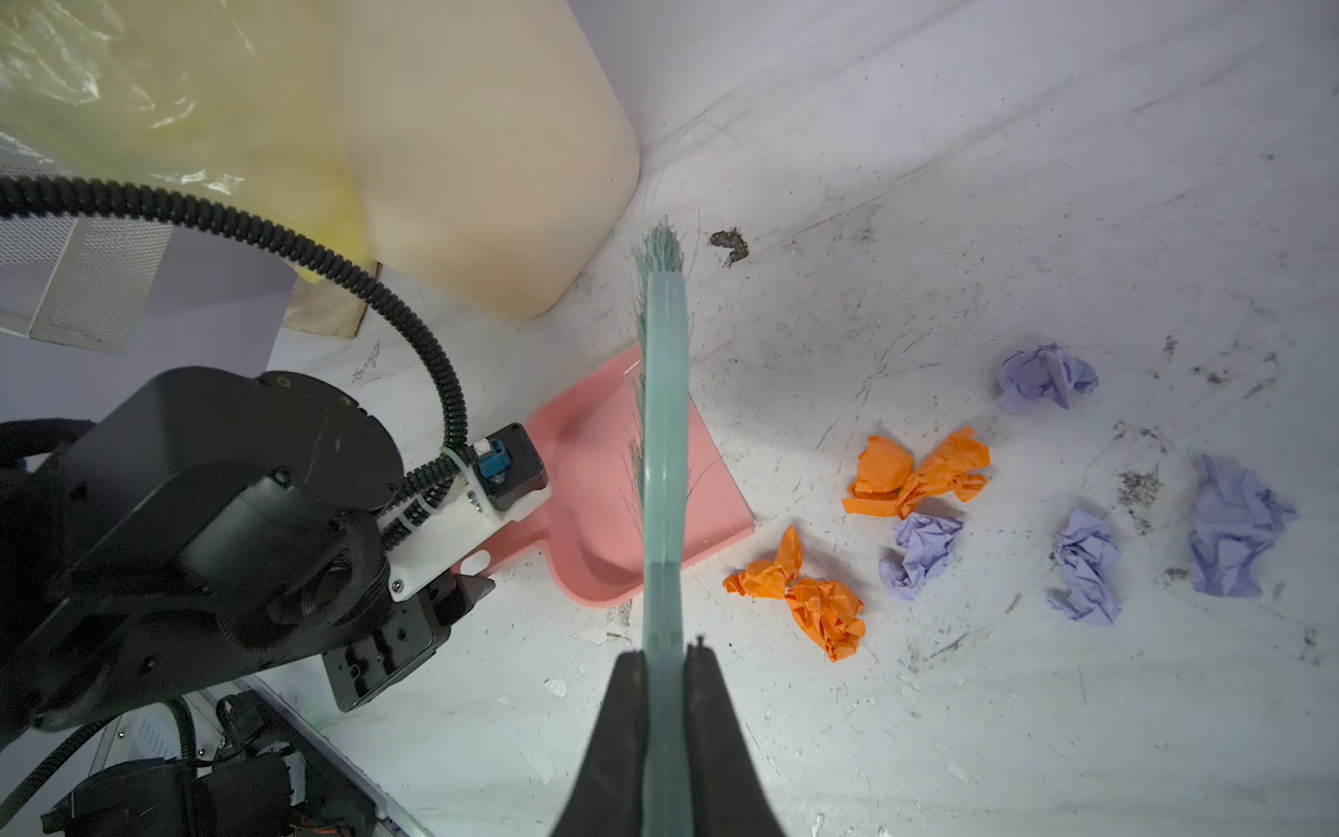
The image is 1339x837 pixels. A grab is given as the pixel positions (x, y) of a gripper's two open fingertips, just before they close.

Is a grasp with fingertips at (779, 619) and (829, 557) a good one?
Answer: Yes

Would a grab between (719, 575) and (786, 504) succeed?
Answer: No

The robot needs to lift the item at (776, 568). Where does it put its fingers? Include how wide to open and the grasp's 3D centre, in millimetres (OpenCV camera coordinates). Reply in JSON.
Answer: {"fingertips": [[738, 548], [887, 647]], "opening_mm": 89, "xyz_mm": [82, 99, 263]}

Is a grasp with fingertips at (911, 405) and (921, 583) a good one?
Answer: No

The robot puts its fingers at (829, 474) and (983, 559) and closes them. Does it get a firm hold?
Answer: Yes

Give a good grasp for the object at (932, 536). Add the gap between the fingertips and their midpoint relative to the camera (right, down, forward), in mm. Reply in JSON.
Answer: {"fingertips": [[832, 472], [983, 538]], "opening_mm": 78, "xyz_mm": [132, 50, 256]}

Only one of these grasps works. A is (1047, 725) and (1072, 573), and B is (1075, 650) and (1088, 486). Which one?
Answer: B

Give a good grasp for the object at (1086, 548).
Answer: [[1022, 552], [1142, 582]]

